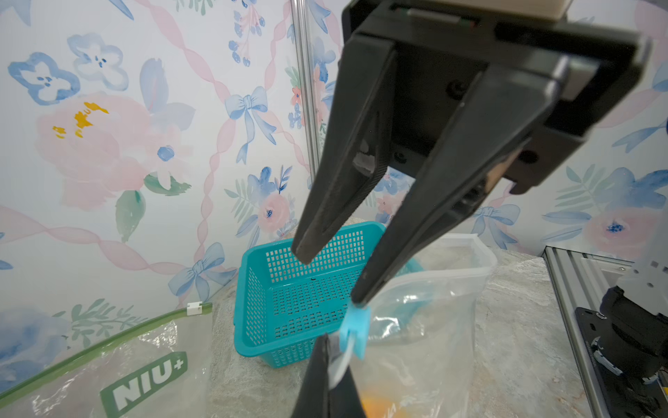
- camera range to the surface at (161, 91) (metres): 0.445
- farthest of the surface at (73, 261) and the surface at (165, 222): surface at (165, 222)
- nearer of the surface at (156, 157) and the surface at (198, 168): surface at (156, 157)
- camera-to-surface at (524, 320) distance (metres): 0.465
- the surface at (165, 222) / the surface at (161, 91) distance (metres): 0.240
- estimated depth of the surface at (271, 290) (metres): 0.585
